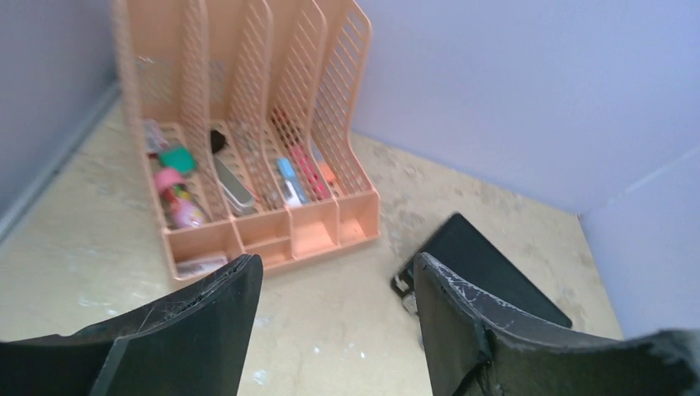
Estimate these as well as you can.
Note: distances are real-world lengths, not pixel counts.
* **line length the spot at pixel x=516, y=87 to the spot at pixel x=669, y=261:** 51 centimeters
* **distance between the spot at pixel x=132, y=242 and the spot at pixel x=11, y=138:** 19 centimeters
* **the spot at pixel x=11, y=138 camera range:** 43 centimeters
* **3D dist the spot at pixel x=384, y=172 to the spot at pixel x=354, y=207:** 18 centimeters
* **the spot at pixel x=116, y=277 z-depth:** 45 centimeters
